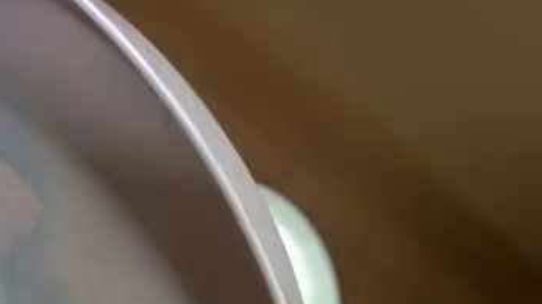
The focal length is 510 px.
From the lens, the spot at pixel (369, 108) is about 603 millimeters away.
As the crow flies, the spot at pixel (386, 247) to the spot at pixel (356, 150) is 118 millimeters.
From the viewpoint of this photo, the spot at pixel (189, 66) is 452 millimeters away.
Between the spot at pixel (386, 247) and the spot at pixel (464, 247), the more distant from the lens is the spot at pixel (464, 247).
